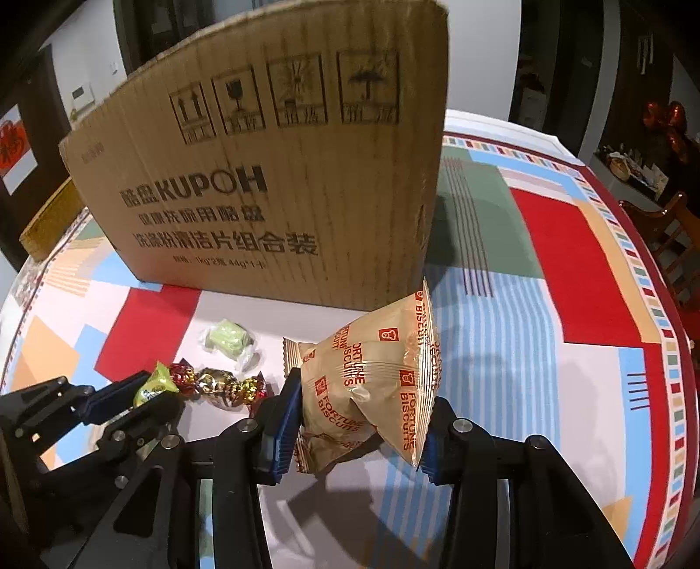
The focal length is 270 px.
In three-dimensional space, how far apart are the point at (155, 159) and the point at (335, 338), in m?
0.115 m
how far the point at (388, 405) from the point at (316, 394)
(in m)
0.027 m
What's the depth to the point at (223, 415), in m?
0.129 m
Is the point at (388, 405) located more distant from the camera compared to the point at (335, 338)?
No
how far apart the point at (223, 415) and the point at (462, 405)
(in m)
0.129 m
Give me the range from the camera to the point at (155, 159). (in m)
0.084 m
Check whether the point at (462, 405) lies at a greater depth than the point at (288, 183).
Yes
